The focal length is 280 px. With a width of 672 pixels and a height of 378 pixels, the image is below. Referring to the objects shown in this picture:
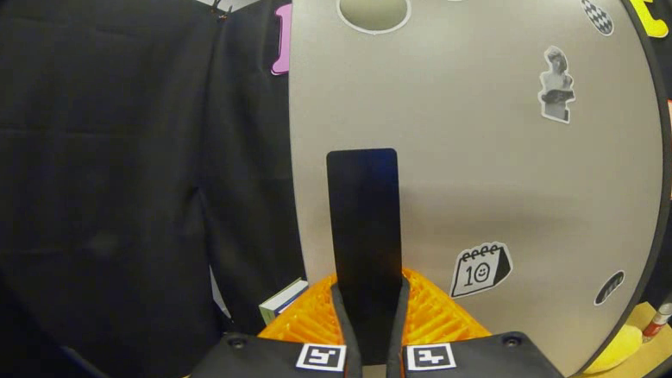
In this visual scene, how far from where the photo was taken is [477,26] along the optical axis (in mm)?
148

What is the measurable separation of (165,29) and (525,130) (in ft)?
3.972

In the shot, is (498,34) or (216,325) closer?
(498,34)

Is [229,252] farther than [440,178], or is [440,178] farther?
[229,252]

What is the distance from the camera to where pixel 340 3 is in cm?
15.0

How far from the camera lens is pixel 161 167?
808mm

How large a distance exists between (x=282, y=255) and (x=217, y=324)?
1.448ft

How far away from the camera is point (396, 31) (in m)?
0.153

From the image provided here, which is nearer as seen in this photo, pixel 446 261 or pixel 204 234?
pixel 446 261

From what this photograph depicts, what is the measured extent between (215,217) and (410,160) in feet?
2.918

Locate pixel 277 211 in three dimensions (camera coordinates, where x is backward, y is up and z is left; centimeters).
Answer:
(-84.4, -7.8, 17.8)

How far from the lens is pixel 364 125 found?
0.160 m

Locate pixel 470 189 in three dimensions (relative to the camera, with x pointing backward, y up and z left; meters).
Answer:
(-0.163, -0.002, -0.083)

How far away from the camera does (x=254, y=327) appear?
0.880 m

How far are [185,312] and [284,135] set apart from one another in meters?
0.773

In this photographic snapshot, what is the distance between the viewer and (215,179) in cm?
91.4

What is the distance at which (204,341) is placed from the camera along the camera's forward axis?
79.8 centimetres
